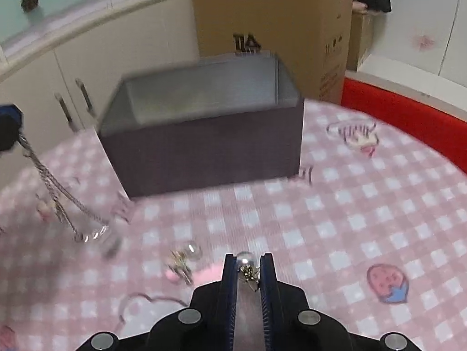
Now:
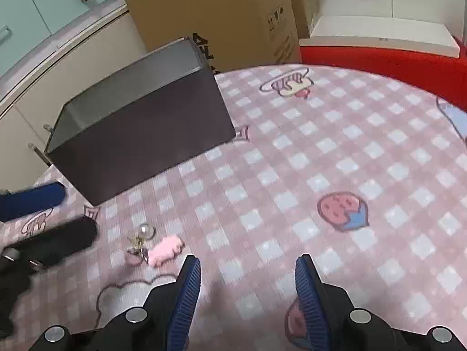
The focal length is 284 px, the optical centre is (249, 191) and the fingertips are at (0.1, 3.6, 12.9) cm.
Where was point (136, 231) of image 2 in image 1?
[179, 244]
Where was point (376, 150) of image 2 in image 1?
[425, 232]
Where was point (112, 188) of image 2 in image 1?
[154, 184]
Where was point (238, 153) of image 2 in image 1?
[299, 194]
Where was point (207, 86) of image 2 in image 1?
[292, 120]
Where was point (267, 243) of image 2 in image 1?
[316, 297]
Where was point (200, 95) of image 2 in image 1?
[279, 125]
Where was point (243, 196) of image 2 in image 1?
[300, 242]
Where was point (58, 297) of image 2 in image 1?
[70, 288]
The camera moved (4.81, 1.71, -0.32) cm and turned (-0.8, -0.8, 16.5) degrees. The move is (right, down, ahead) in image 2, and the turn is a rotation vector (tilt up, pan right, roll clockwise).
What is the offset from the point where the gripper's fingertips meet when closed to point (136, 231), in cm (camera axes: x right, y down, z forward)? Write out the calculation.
Same point in image 1: (179, 244)
Lens distortion: too large to triangulate
Depth by eye ≈ 19.4 cm
Right of the camera ≈ -8.2 cm
Down from the camera ≈ 2.9 cm
Offset = (right, down, depth) − fingertips = (-8.2, 2.9, 19.4) − (0.1, 3.6, 12.9) = (-8.3, -0.7, 6.5) cm
Between the fingers? no
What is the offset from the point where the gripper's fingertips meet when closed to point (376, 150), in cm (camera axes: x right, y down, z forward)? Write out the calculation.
Same point in image 1: (425, 232)
Lens distortion: too large to triangulate
Depth by eye ≈ 18.2 cm
Right of the camera ≈ 8.9 cm
Down from the camera ≈ -2.8 cm
Offset = (right, down, depth) − fingertips = (8.9, -2.8, 18.2) − (0.1, 3.6, 12.9) = (8.8, -6.4, 5.3) cm
Between the fingers? no
